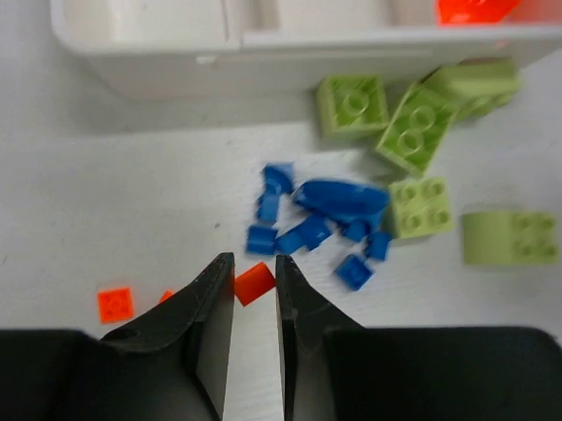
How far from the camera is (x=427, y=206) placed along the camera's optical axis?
215mm

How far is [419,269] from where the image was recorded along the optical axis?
231mm

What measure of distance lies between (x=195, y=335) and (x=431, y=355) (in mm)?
51

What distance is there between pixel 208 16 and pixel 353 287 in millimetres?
180

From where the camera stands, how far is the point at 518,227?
224 millimetres

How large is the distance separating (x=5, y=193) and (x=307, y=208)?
0.527 ft

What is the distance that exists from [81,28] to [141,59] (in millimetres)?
36

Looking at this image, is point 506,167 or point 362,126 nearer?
point 362,126

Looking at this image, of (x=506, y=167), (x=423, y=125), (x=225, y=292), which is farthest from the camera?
(x=506, y=167)

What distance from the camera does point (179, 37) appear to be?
0.23 meters

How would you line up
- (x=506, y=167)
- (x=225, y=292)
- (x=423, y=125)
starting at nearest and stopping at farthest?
(x=225, y=292) < (x=423, y=125) < (x=506, y=167)

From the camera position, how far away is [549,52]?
230mm

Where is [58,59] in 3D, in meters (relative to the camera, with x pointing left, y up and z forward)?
(0.124, 0.084, 0.215)

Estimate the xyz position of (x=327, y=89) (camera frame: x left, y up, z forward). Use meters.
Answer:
(-0.026, 0.067, 0.215)

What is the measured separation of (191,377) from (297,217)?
0.540ft

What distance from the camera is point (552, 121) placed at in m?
0.26

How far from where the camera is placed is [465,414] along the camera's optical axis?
0.097 ft

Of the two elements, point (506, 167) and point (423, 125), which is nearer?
point (423, 125)

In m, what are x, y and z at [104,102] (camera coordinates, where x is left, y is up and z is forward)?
(0.099, 0.061, 0.216)

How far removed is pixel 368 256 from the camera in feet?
0.73

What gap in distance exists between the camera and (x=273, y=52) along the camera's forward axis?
0.18m

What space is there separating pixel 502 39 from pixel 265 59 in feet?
0.39

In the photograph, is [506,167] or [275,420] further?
[506,167]
